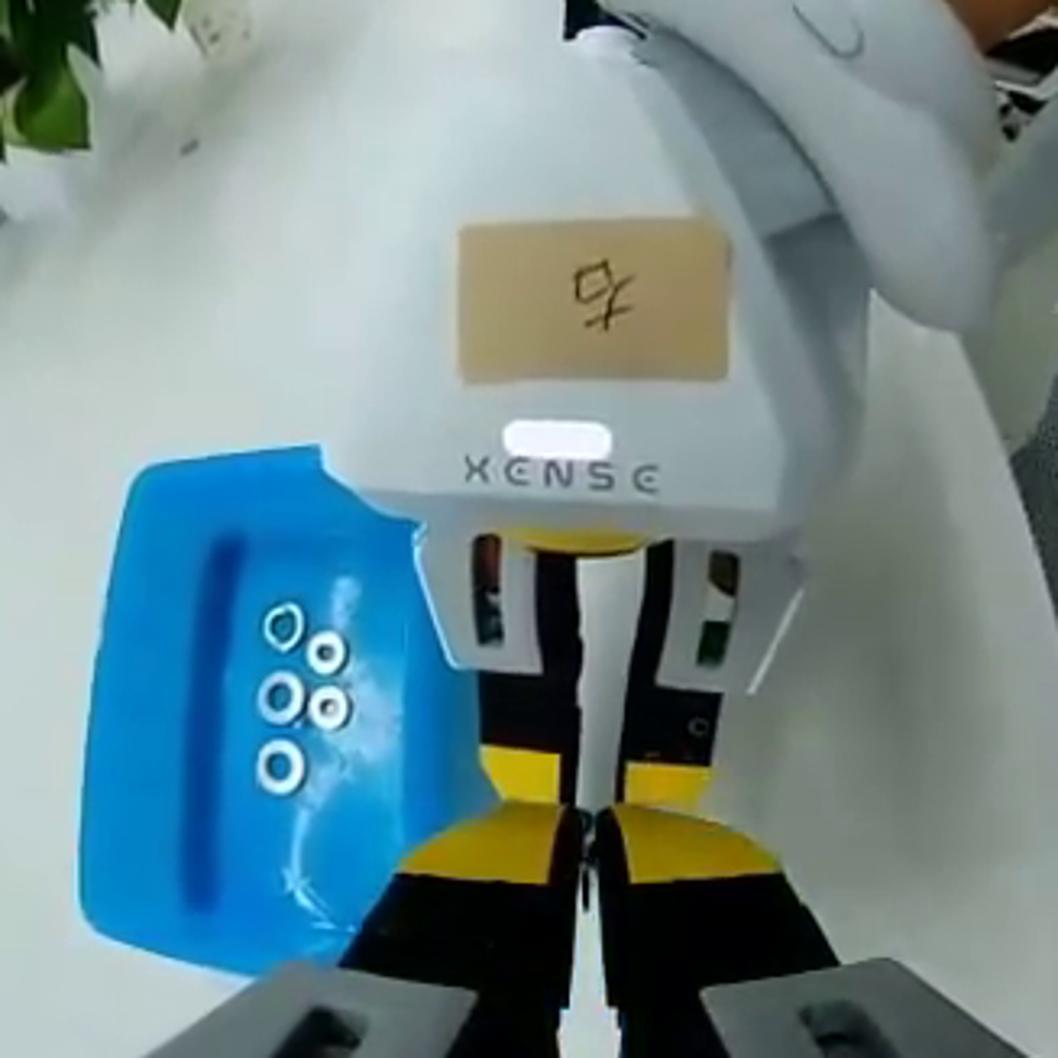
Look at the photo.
Q: Hooking the washer located at (279, 768) and towing it leftward across the picture would take it which way, toward the centre or away from the centre?
A: away from the centre
Q: Within the frame, could more equal-width items be lined up side by side to the right of the washer located at (279, 768) than to its left?
A: yes
